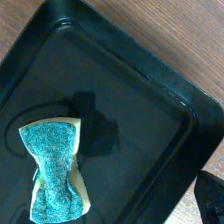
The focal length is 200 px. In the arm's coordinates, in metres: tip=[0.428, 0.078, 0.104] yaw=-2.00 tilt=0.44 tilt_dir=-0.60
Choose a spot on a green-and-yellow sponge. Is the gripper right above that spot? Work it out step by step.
Green-and-yellow sponge: pixel (53, 165)
Spot straight below the gripper: (88, 143)
Offset right in the image ≈ -0.030 m
Offset up in the image ≈ -0.013 m
Image right, in the arm's axes = (cos(yaw), sin(yaw)) = (cos(-2.00), sin(-2.00)) = (-0.416, -0.909)
Image up, in the arm's axes = (-sin(yaw), cos(yaw)) = (0.909, -0.416)
Move = offset right × image right + offset up × image up = -0.030 × (-0.416, -0.909) + (-0.013) × (0.909, -0.416) = (0.001, 0.033) m
Goal = tip + move = (0.428, 0.078) + (0.001, 0.033) = (0.429, 0.111) m
Length of the move = √(0.001² + 0.033²) = 0.033 m
Lined up (within 0.02 m)? 0.033 ≥ 0.02, so no
